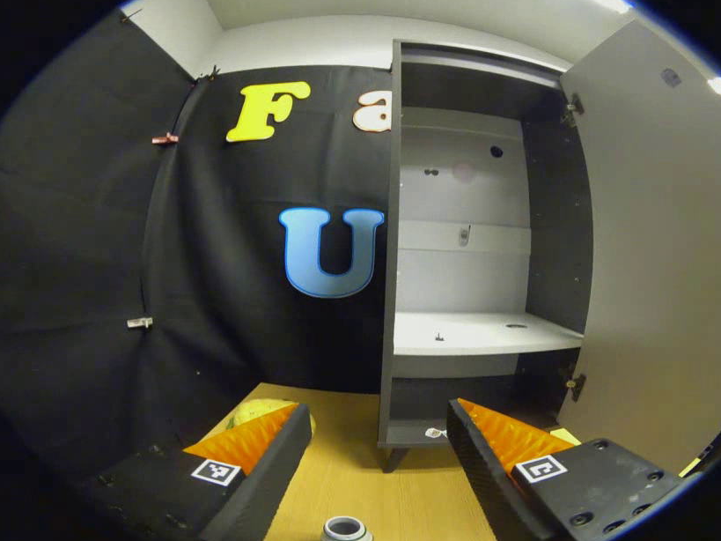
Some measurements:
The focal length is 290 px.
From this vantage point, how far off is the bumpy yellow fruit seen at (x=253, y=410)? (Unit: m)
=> 0.492
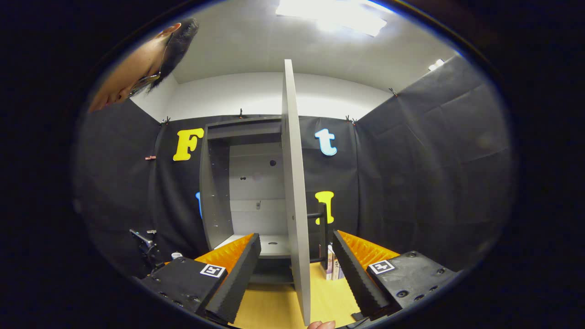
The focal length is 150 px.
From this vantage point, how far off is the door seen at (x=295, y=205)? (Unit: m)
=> 0.171
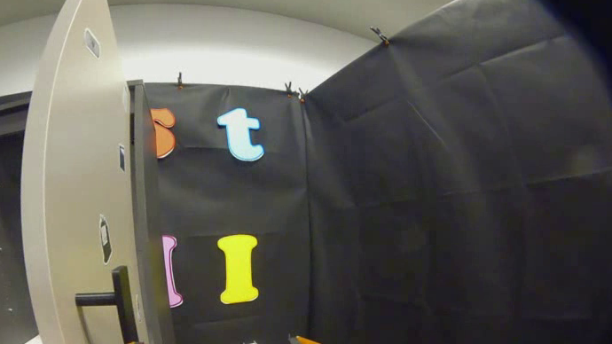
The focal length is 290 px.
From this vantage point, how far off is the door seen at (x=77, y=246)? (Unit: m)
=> 0.128
